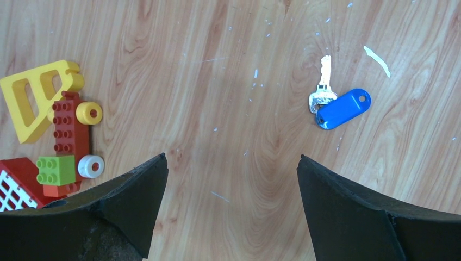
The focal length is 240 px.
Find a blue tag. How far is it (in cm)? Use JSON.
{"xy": [351, 104], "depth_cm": 20.2}
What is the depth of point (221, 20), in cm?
24.1
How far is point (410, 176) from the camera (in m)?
0.197
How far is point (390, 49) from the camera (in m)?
0.197
